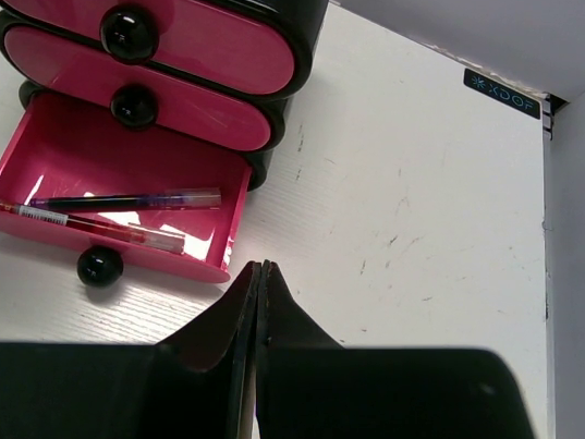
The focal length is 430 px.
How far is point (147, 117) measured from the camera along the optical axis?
0.272 m

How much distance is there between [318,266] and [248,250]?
61 millimetres

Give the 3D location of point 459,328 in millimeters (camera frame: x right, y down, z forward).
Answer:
(147, 96, 377)

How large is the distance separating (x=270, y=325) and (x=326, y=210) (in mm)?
308

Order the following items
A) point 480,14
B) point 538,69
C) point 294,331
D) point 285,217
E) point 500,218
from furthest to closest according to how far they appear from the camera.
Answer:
point 538,69
point 480,14
point 500,218
point 285,217
point 294,331

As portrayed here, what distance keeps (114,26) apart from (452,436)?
0.793ft

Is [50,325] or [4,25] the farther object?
[50,325]

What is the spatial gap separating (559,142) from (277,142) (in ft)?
1.488

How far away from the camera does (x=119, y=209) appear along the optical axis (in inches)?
12.93

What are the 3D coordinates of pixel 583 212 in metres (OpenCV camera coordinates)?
(0.324, -0.007, 0.479)

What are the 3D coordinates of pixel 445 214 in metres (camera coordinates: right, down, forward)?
(0.153, -0.005, 0.432)

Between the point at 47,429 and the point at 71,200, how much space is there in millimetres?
324

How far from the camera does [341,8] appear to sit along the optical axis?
535mm

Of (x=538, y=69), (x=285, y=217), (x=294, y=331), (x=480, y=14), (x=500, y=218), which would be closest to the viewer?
(x=294, y=331)

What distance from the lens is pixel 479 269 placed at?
414 millimetres

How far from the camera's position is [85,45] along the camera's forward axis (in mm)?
256

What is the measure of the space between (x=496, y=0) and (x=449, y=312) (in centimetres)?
38.6

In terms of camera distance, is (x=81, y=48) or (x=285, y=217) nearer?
(x=81, y=48)

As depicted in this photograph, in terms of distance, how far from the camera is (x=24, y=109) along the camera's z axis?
13.96 inches

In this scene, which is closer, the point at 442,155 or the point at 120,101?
the point at 120,101

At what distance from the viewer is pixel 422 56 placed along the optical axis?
1.765 ft

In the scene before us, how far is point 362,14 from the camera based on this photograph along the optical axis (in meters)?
0.577

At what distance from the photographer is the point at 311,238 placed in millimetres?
377
